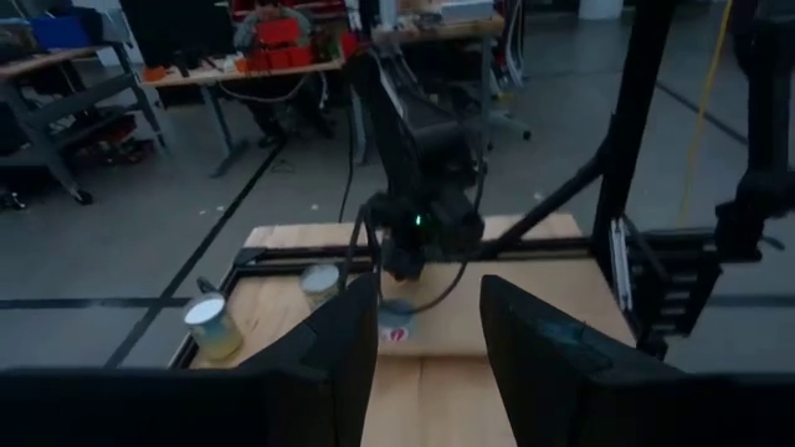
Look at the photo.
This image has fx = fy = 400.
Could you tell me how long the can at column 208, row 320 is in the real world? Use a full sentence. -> The longest measurement of the can at column 208, row 320 is around 10.9 cm.
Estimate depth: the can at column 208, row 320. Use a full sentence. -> From the viewpoint of this photo, the can at column 208, row 320 is 62.0 cm away.
